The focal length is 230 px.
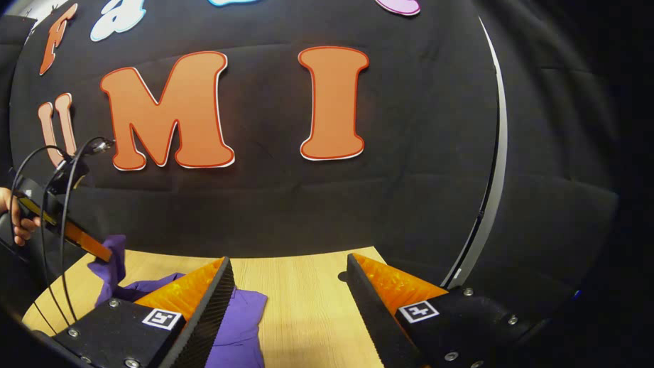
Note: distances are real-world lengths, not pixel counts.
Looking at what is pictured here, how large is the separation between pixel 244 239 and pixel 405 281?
0.617 meters

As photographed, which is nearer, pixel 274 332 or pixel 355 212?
pixel 274 332

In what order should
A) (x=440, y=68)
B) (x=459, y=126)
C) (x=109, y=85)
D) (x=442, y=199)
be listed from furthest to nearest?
(x=442, y=199), (x=459, y=126), (x=440, y=68), (x=109, y=85)

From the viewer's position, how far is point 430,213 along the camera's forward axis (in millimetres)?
723

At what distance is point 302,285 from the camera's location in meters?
0.589

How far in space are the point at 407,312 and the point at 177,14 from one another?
25.46 inches

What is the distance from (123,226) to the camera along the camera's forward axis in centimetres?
52.2

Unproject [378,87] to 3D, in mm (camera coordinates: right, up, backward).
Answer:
(134, 254, -495)

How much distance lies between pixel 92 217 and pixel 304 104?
83.4 centimetres

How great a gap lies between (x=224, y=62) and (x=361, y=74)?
0.309m

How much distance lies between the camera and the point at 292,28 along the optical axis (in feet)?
1.251

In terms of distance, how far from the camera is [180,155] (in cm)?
45.1

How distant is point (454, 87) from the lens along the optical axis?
0.536 m

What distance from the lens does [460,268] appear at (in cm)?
82.1

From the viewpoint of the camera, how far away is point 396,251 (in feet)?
2.609

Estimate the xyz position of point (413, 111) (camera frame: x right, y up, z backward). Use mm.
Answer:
(237, 208, -547)

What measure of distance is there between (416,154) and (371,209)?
0.226 metres

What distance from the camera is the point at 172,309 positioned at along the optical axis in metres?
0.071

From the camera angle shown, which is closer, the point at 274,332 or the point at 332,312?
the point at 274,332

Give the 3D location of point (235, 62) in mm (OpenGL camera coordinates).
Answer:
(-182, 290, -387)

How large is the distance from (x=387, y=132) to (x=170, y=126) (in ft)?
1.731

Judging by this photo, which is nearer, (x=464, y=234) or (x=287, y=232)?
(x=287, y=232)

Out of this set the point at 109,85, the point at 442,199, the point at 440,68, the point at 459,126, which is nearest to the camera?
the point at 109,85
